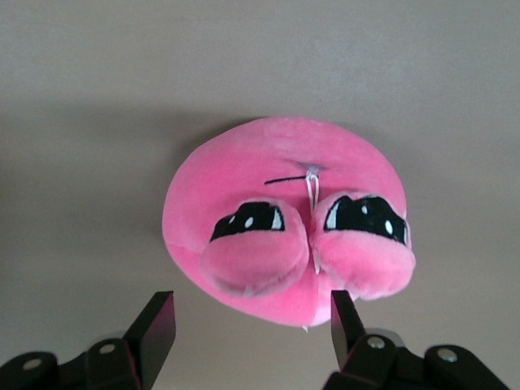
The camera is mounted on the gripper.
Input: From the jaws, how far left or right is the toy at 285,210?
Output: 1.7 centimeters to the right.
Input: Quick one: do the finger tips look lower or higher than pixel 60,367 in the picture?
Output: Higher.
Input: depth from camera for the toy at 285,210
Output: 20.4 centimeters.
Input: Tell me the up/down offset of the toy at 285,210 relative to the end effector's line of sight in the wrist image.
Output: 3.3 centimeters up.
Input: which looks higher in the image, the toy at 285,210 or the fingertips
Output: The toy at 285,210.
